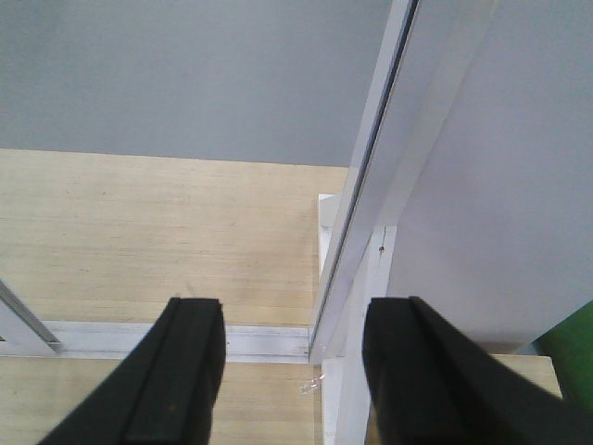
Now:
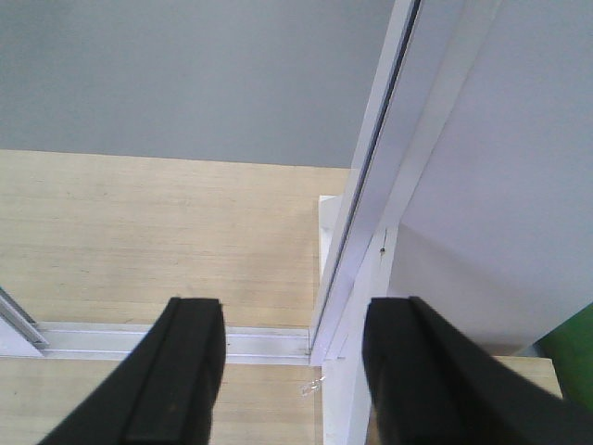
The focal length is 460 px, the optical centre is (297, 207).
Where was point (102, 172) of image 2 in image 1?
[101, 172]
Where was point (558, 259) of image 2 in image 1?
[557, 256]
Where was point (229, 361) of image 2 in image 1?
[229, 359]
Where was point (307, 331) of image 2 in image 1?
[306, 330]
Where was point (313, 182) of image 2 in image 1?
[313, 181]
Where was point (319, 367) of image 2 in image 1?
[318, 366]
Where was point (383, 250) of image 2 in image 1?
[382, 249]
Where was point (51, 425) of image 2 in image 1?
[50, 424]
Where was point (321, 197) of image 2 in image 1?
[320, 196]
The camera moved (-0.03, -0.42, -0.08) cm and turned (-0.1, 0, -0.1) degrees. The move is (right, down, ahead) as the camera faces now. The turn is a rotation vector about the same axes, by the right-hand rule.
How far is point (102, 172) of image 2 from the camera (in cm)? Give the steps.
Same point in image 1: (101, 172)
Lens distortion: small
With the camera's turn undone = (101, 172) rotated by (0.1, 0, 0.1) degrees = (101, 171)
Shift in x = 101 - 102 = -1 px, too small to triangulate
Depth ≈ 133.0 cm
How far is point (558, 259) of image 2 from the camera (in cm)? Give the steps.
Same point in image 1: (557, 256)
Lens distortion: small
With the camera's turn undone = (557, 256) rotated by (0.1, 0, 0.1) degrees = (557, 256)
Shift in y = 256 - 259 = -3 px, too small to triangulate
Depth ≈ 66.9 cm
